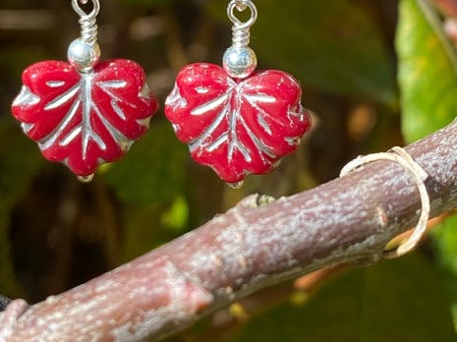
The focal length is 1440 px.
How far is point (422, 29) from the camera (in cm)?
16.1
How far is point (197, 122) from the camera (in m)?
0.132
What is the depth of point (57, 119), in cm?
13.4
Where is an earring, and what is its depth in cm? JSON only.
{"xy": [235, 90], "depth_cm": 13.2}
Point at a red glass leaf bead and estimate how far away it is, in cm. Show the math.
Pixel: (85, 111)
Opposite edges: (13, 113), (157, 107)
Span in the image = sqrt((157 - 13)**2 + (113 - 107)**2) = 144 px
Real span ~ 1.3 cm
Depth = focal length * real span / span in the image = 1440 * 1.3 / 144 = 13.0 cm
